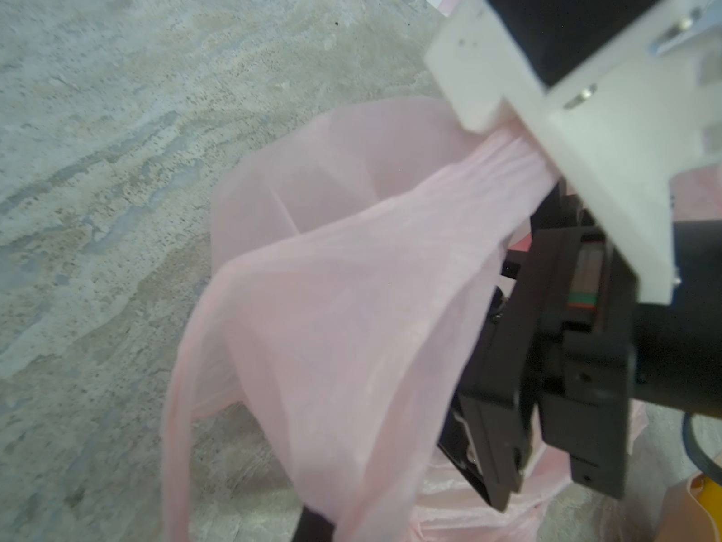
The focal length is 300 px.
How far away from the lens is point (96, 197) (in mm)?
131

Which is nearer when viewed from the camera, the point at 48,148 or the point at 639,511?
the point at 48,148

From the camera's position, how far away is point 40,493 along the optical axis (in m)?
0.10

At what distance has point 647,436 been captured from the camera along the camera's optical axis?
35.0cm

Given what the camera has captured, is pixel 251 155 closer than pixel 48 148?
No

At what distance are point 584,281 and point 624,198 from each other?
0.02m

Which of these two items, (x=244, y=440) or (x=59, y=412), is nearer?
(x=59, y=412)

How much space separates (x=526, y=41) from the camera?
6.4 cm

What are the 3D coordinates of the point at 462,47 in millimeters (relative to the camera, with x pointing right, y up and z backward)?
(22, 47, -71)

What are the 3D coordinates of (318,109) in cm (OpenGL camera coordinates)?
(-3.1, 10.8, -21.9)

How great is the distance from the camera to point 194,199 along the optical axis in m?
0.15

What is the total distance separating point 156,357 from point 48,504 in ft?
0.18

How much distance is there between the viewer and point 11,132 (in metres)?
0.12

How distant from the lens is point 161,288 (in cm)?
13.5

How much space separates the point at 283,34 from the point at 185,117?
107 millimetres

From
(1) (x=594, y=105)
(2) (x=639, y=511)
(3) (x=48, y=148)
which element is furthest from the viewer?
(2) (x=639, y=511)

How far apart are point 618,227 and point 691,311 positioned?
34mm

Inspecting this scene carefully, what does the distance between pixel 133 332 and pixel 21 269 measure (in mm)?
45

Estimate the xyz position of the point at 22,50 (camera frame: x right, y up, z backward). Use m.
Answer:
(-0.153, 0.093, -0.131)

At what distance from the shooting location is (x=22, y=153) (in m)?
0.12

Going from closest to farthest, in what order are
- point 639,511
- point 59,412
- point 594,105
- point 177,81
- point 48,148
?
point 594,105
point 59,412
point 48,148
point 177,81
point 639,511

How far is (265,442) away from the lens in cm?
14.1

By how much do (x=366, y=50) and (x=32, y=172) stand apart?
24.7cm
